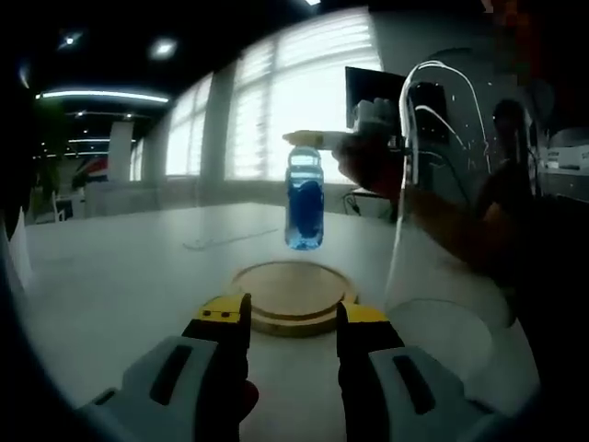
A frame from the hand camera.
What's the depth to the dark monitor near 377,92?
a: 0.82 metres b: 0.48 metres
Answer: a: 0.82 metres
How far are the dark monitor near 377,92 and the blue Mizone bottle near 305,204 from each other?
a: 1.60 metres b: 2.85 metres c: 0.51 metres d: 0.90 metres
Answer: d: 0.90 metres
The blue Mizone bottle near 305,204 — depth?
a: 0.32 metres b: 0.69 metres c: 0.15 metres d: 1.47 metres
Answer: a: 0.32 metres
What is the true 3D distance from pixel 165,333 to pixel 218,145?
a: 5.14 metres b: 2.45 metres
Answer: b: 2.45 metres
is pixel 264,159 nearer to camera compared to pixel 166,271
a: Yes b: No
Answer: b: No
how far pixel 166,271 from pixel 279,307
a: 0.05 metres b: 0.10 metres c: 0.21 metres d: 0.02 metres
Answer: c: 0.21 metres
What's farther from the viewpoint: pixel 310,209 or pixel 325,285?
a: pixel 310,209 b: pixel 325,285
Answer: a: pixel 310,209
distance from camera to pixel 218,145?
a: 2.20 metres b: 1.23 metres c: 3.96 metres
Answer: a: 2.20 metres
